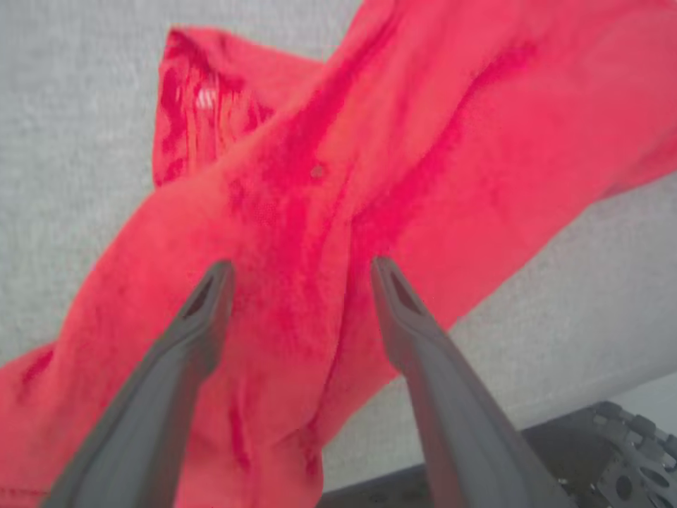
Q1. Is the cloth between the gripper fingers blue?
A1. No, it is red.

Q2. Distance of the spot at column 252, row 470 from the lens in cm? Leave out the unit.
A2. 13.2

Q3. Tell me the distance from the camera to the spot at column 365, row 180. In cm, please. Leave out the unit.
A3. 14.5

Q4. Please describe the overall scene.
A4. A crumpled red cloth lies across a light grey, fabric-like surface. Two grey gripper fingers extend over it from the bottom of the view. A dark object with rounded, button-like details is partly visible in the lower right corner.

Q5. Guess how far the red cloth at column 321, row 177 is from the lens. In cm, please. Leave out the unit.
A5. 14.5

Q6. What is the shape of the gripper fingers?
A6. The gripper fingers are elongated and taper towards narrow tips.

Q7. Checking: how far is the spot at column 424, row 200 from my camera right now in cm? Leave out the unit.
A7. 15.8

